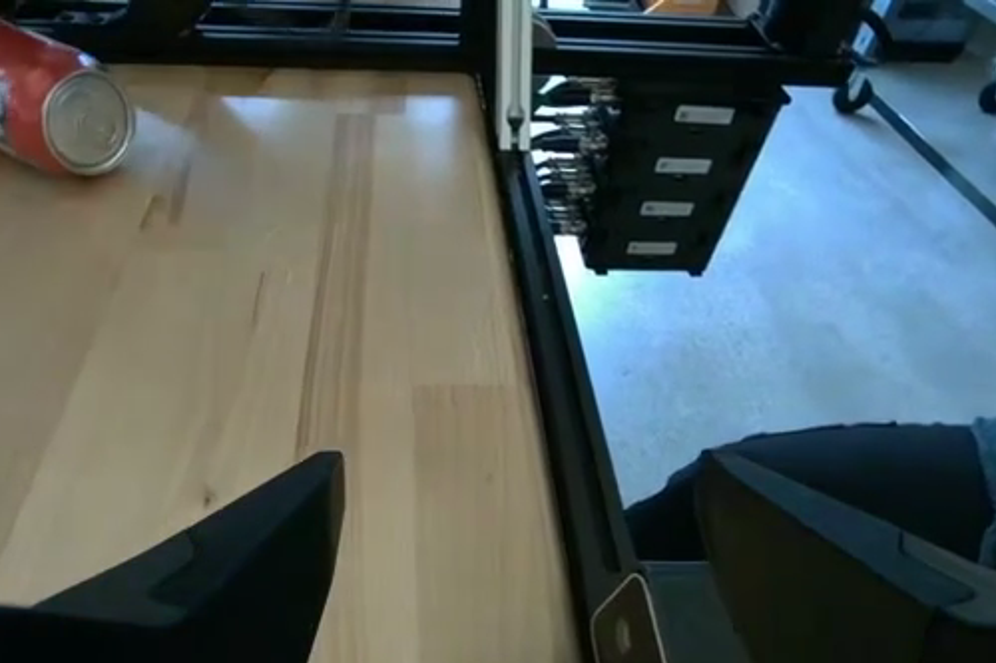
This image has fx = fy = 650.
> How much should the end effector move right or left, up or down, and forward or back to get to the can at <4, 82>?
left: 23.6 cm, then up: 8.0 cm, then forward: 25.3 cm
